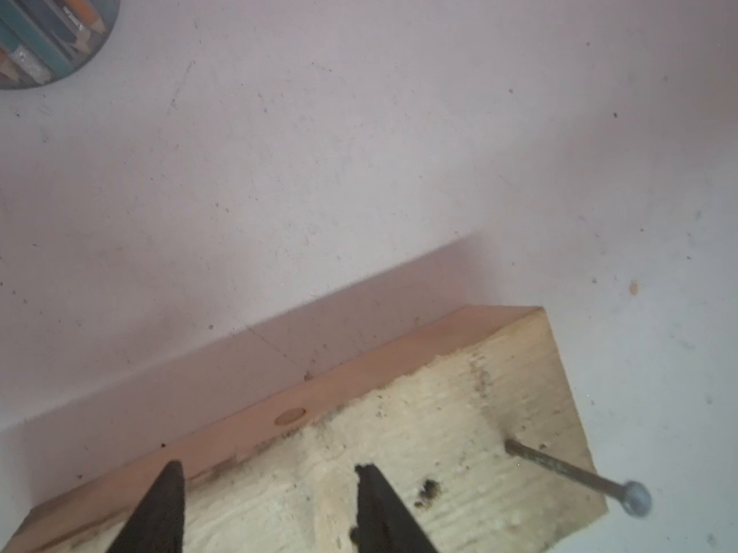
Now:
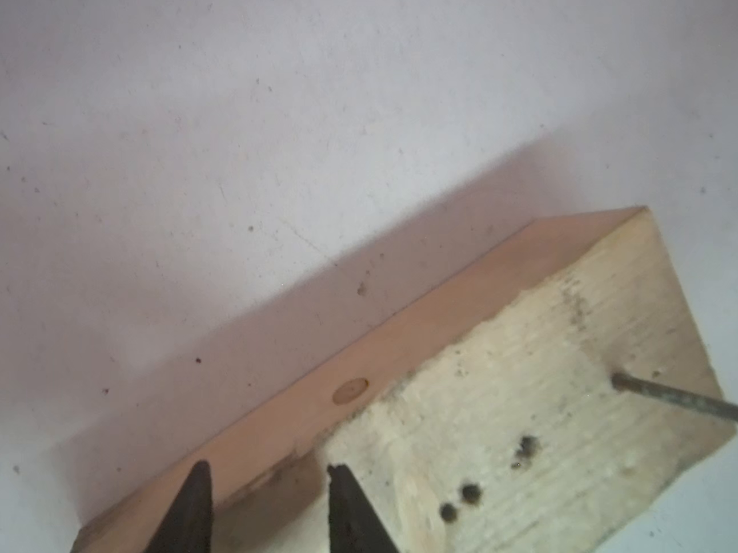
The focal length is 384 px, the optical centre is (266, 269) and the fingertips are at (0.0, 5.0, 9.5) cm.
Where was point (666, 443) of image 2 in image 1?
[547, 508]
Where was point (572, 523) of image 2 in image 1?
out of view
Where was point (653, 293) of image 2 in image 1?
[543, 378]
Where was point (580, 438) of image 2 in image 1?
[475, 490]
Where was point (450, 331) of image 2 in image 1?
[377, 380]
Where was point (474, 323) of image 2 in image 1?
[396, 376]
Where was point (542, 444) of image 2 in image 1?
[442, 489]
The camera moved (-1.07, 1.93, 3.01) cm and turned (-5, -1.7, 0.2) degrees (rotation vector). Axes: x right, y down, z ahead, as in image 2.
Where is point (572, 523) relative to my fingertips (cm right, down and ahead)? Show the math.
Match in image 1: out of view, so can't triangulate
Depth by eye ≈ 11.7 cm
Right of the camera ≈ 9.4 cm
Down from the camera ≈ 7.3 cm
Offset = (right, down, depth) - fingertips = (9.4, 7.3, 11.7) - (0.0, 5.0, 9.5) = (9.4, 2.3, 2.2) cm
Would the fingertips close on that exact spot? no
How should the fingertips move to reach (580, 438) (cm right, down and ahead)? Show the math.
Match in image 1: (475, 490)
Lens distortion: small
Without the rotation = (475, 490) rotated by (5, 1.7, -0.2) degrees = (481, 450)
Parallax in x = 481 - 580 = -99 px
Pixels from centre = 481 - 266 = 215 px
Depth = (focal length * move right - pixels from centre * move ahead) / parallax = (384 * (-1.07) - 215 * 3.01) / (-99) = (-410.88 - 647.15) / (-99) = -1058.03 / (-99) = 10.7 cm
Right of the camera ≈ 8.8 cm
Down from the camera ≈ 4.4 cm
Offset = (right, down, depth) - fingertips = (8.8, 4.4, 10.7) - (0.0, 5.0, 9.5) = (8.8, -0.6, 1.2) cm
Would the fingertips close on that exact spot? no
